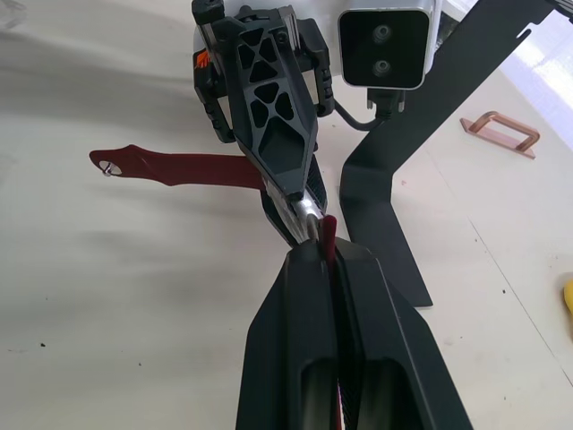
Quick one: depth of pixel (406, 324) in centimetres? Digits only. 6.5
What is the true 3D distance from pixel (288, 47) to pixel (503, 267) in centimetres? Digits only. 31.2
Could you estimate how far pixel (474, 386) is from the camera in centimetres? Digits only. 23.7
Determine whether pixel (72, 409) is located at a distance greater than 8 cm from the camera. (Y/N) Y.
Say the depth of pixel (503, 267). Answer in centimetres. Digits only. 33.3
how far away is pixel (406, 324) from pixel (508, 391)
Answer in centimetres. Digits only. 24.9
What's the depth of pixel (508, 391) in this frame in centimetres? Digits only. 24.6
